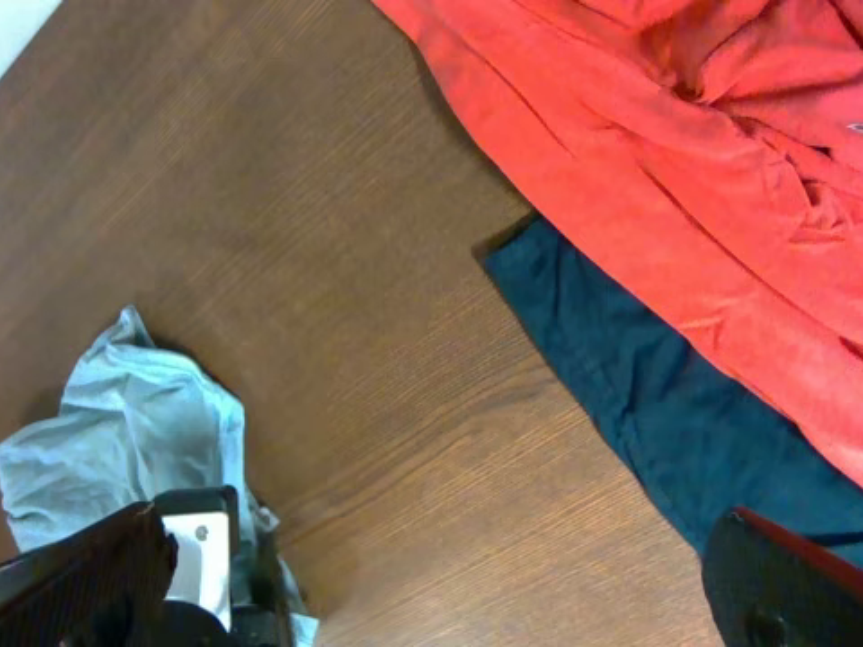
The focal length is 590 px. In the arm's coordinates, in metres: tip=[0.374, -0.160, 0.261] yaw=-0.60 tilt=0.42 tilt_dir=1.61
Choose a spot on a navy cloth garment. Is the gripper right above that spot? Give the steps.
Navy cloth garment: pixel (716, 455)
Spot straight below the gripper: (552, 341)
Offset right in the image ≈ 0.091 m
Offset up in the image ≈ -0.059 m
Image right, in the arm's axes = (cos(yaw), sin(yaw)) = (cos(-0.60), sin(-0.60)) = (0.825, -0.565)
Image up, in the arm's axes = (-sin(yaw), cos(yaw)) = (0.565, 0.825)
Move = offset right * image right + offset up * image up = 0.091 * (0.825, -0.565) + (-0.059) * (0.565, 0.825) = (0.042, -0.100) m
Target = tip + move = (0.374, -0.160) + (0.042, -0.100) = (0.416, -0.260) m
Distance to move = sqrt(0.042^2 + (-0.100)^2) = 0.108 m
Lined up (within 0.02 m)? 0.108 >= 0.02, so no
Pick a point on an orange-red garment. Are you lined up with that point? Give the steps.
Orange-red garment: pixel (752, 142)
Spot straight below the gripper: (552, 341)
Offset right in the image ≈ 0.093 m
Offset up in the image ≈ 0.103 m
Image right, in the arm's axes = (cos(yaw), sin(yaw)) = (cos(-0.60), sin(-0.60)) = (0.825, -0.565)
Image up, in the arm's axes = (-sin(yaw), cos(yaw)) = (0.565, 0.825)
Move = offset right * image right + offset up * image up = 0.093 * (0.825, -0.565) + 0.103 * (0.565, 0.825) = (0.135, 0.032) m
Target = tip + move = (0.374, -0.160) + (0.135, 0.032) = (0.509, -0.128) m
Distance to move = sqrt(0.135^2 + 0.032^2) = 0.139 m
Lined up (within 0.02 m)? 0.139 >= 0.02, so no
